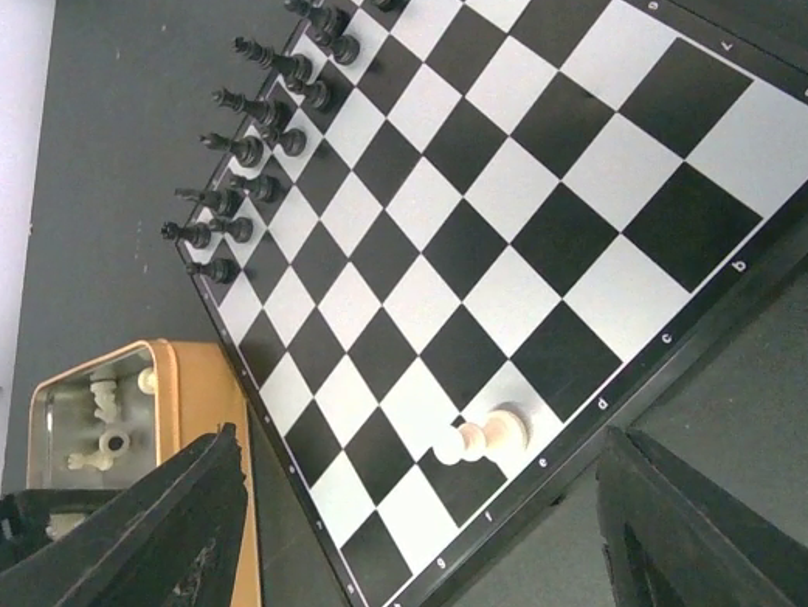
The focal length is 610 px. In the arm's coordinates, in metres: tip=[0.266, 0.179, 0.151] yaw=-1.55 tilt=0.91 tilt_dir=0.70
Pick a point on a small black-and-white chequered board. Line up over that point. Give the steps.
Small black-and-white chequered board: pixel (552, 163)
Where the gripper would land: (687, 417)
Gap right in the image ≈ -0.036 m
Gap up in the image ≈ 0.095 m
Image right, in the arm's axes = (cos(yaw), sin(yaw)) = (cos(-1.55), sin(-1.55)) = (0.021, -1.000)
Image up, in the arm's axes = (-sin(yaw), cos(yaw)) = (1.000, 0.021)
Move = gap right × image right + gap up × image up = -0.036 × (0.021, -1.000) + 0.095 × (1.000, 0.021) = (0.094, 0.038) m
New position = tip + move = (0.266, 0.179) + (0.094, 0.038) = (0.360, 0.217) m
Length of the move = √(0.094² + 0.038²) = 0.101 m
Lined up already (within 0.02 m)? 0.101 ≥ 0.02, so no
